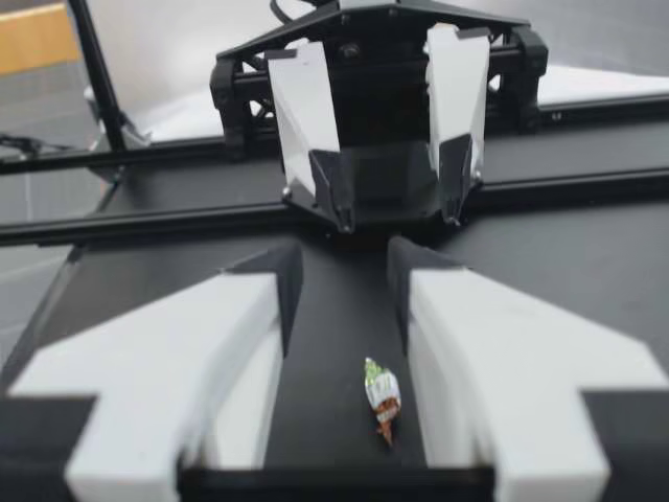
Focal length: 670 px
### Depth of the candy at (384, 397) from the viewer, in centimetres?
~44.7 cm.

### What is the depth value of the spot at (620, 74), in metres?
~0.876 m.

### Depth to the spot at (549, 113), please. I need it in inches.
~31.5 in.

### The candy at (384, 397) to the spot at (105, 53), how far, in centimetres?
~57.2 cm.

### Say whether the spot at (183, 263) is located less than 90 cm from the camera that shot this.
Yes.

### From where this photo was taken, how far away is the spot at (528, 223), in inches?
~25.1 in.

